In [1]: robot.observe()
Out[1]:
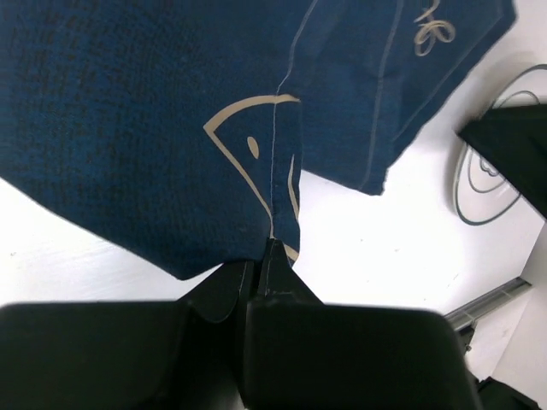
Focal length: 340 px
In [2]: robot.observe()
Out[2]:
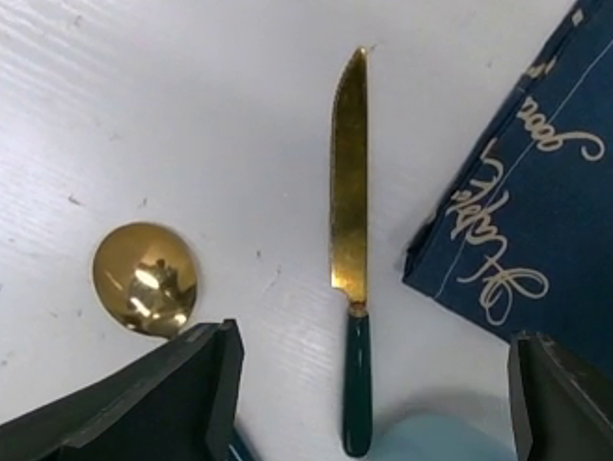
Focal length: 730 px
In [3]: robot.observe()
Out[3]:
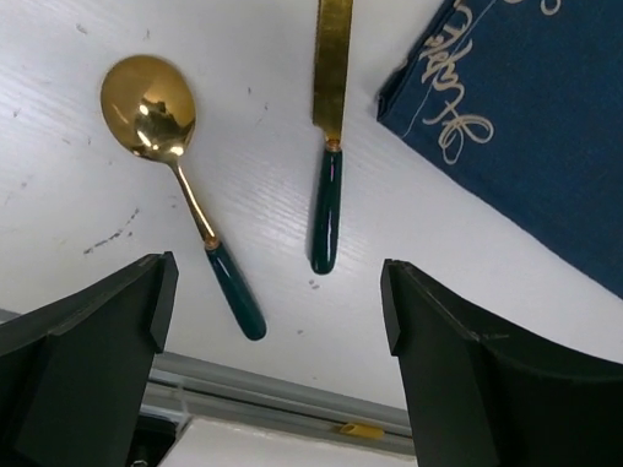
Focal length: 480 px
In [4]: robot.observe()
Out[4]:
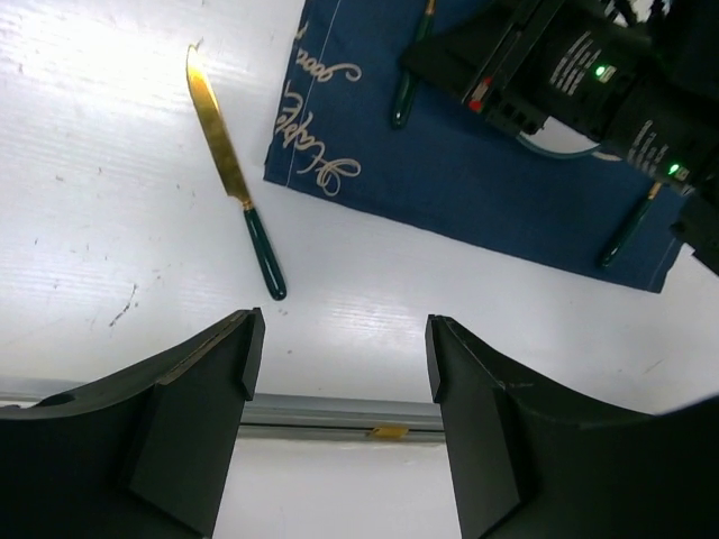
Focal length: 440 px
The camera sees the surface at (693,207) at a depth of 20.1 centimetres.
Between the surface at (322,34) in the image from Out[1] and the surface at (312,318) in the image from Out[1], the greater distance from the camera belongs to the surface at (322,34) in the image from Out[1].
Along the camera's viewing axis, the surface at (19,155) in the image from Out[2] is 29.5 centimetres out.
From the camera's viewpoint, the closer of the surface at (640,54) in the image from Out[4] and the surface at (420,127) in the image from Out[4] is the surface at (640,54) in the image from Out[4].
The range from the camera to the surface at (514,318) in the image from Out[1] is 66.8 centimetres.
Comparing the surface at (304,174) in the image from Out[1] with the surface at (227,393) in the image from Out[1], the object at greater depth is the surface at (304,174) in the image from Out[1].
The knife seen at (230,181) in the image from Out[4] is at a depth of 33.3 centimetres.
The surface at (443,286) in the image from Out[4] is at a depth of 42.2 centimetres.
